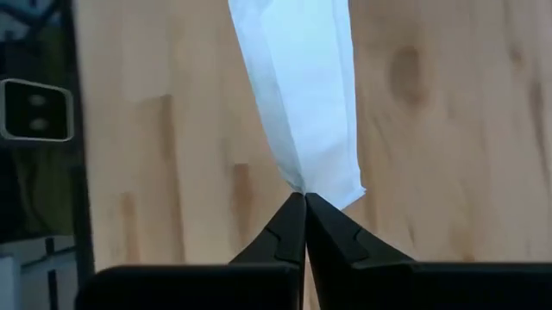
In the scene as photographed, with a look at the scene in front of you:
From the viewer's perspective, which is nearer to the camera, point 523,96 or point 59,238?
point 523,96

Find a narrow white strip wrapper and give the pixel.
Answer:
[298,95]

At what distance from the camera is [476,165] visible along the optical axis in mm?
138

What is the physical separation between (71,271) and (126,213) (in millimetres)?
83

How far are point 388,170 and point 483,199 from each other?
0.046m

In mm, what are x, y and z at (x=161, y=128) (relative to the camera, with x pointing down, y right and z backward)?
(-19, -89, -207)

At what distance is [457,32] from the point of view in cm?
14.1

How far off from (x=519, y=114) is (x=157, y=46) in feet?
0.751

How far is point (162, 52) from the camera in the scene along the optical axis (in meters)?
0.207

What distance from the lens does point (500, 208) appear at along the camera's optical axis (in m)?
0.134

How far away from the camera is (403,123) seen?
150 mm

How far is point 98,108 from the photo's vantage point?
230 mm

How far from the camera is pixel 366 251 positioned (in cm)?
6.2

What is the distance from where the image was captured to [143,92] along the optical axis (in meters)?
0.213

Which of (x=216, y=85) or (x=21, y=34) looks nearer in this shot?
(x=216, y=85)

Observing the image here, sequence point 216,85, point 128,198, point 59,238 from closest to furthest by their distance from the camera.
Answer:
point 216,85 < point 128,198 < point 59,238

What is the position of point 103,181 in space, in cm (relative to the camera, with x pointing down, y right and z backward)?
(2.2, -14.6, -22.8)

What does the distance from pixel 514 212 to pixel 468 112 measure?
0.052 m
